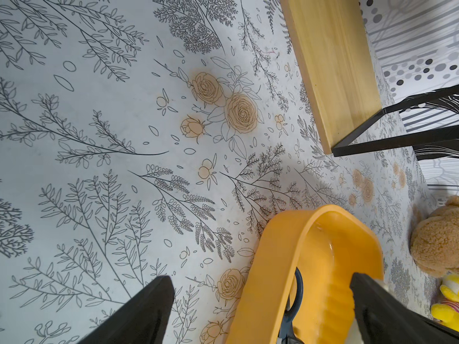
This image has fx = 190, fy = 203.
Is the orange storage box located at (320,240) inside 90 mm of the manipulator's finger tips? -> No.
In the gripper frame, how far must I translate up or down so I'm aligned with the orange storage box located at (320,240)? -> Down by 108 mm.
